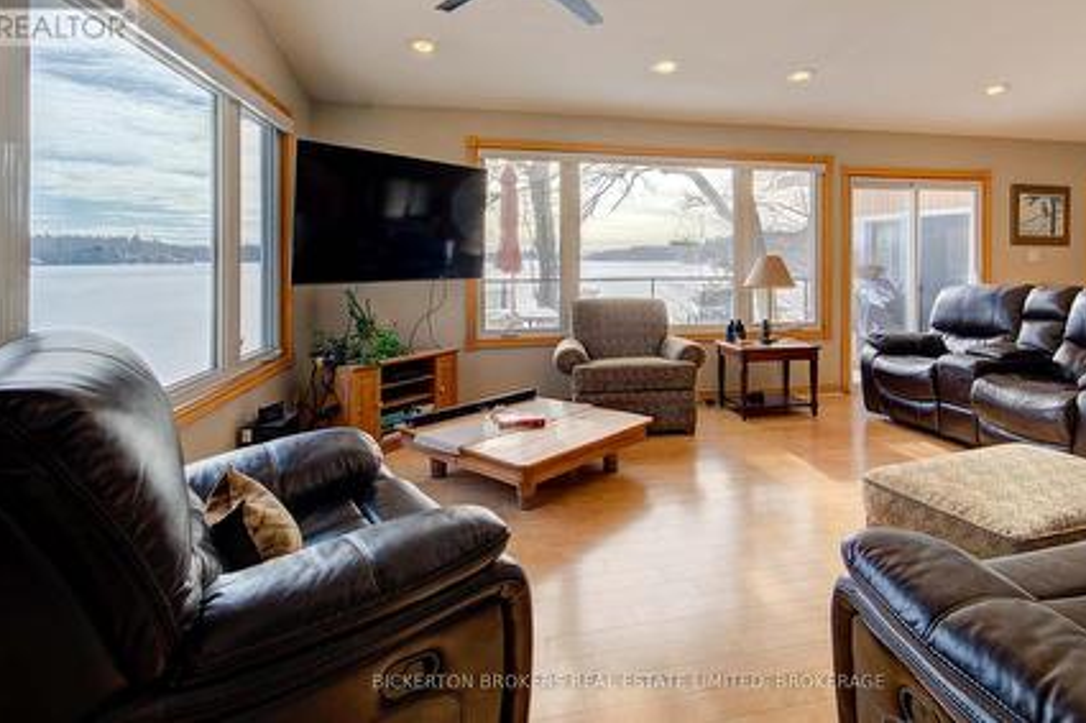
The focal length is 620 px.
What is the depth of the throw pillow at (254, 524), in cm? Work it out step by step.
Edges: (232, 466), (263, 562)
Actual span ~ 21.5 cm
Span in the image = sqrt((263 - 232)**2 + (562 - 466)**2) = 101 px
Depth = focal length * actual span / span in the image = 620 * 21.5 / 101 = 132.0 cm
